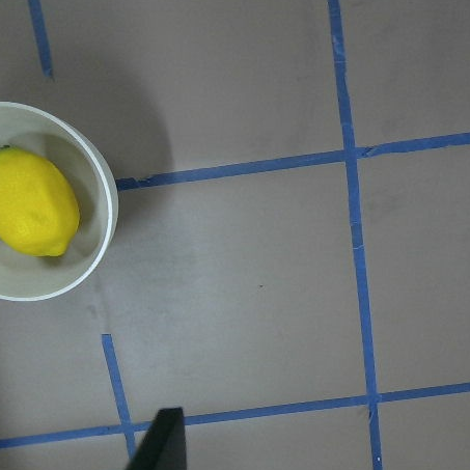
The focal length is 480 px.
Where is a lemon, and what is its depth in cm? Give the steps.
Position in the image: (30, 201)
Endpoints: (6, 244), (53, 162)
Span in pixels = √((53 - 6)² + (244 - 162)²) = 95 px
Real span ≈ 7.4 cm
Distance from the camera = focal length · real span / span in pixels = 480 · 7.4 / 95 = 37.4 cm
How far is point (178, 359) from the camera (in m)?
0.465
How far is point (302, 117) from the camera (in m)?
0.414
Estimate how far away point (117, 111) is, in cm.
41.3
